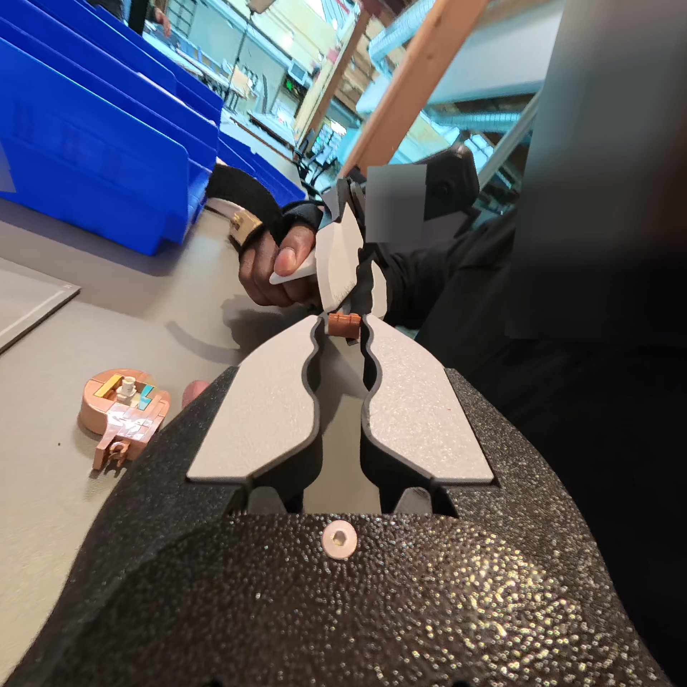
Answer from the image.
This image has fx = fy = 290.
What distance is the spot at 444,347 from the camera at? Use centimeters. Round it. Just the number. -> 34
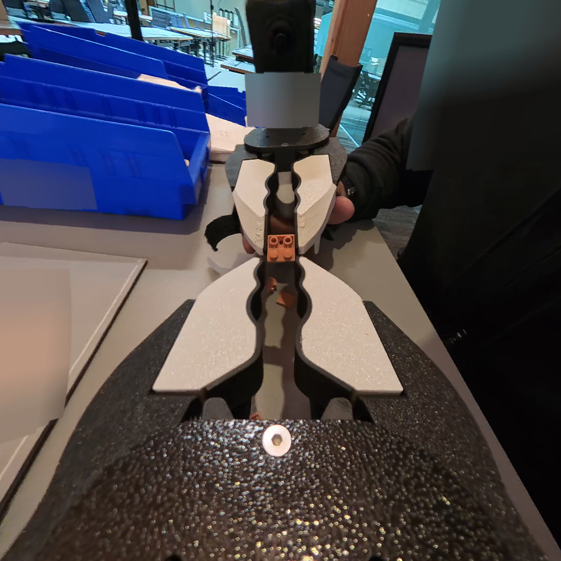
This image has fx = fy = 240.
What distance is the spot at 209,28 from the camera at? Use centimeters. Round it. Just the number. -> 463
